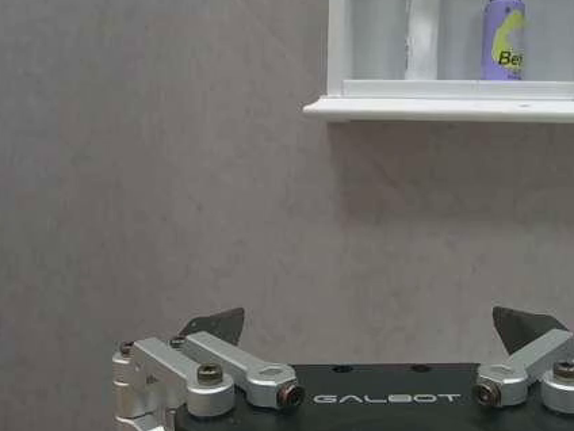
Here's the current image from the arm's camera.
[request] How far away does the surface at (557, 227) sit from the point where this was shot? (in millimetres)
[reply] 609 mm.
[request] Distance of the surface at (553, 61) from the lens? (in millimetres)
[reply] 589 mm.
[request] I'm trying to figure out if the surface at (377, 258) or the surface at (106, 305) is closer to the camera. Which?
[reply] The surface at (377, 258).
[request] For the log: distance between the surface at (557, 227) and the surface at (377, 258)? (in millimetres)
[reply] 224 mm.
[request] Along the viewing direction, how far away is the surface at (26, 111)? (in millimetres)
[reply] 769 mm.
